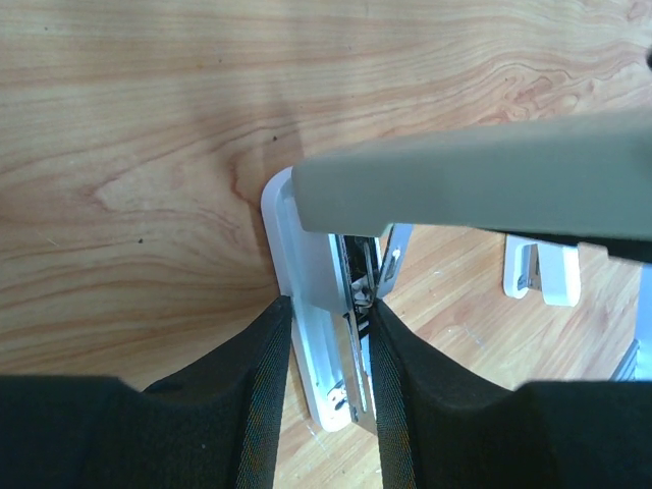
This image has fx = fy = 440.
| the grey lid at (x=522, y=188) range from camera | 79 millimetres |
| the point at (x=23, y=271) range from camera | 101 millimetres |
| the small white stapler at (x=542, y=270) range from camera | 265 millimetres |
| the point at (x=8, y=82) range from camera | 94 millimetres |
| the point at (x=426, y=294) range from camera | 222 millimetres |
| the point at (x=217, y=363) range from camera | 88 millimetres |
